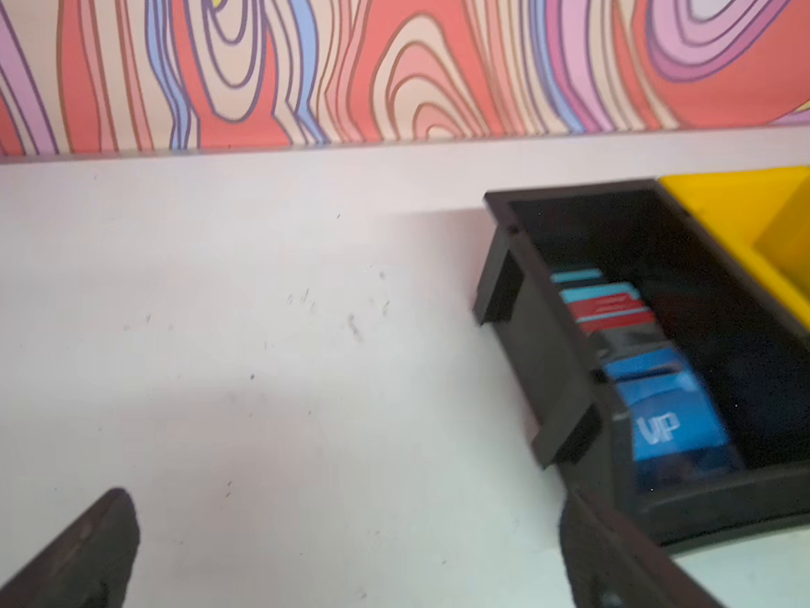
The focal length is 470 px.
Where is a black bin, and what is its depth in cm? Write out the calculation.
Location: (781, 387)
Opposite edges: (557, 464), (747, 273)
Span in pixels = sqrt((747 - 557)^2 + (464 - 273)^2) = 269 px
Physical span: about 13.8 cm
Depth = focal length * physical span / span in pixels = 470 * 13.8 / 269 = 24.1 cm
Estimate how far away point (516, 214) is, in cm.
28.9
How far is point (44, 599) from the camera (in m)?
0.067
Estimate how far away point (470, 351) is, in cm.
30.2
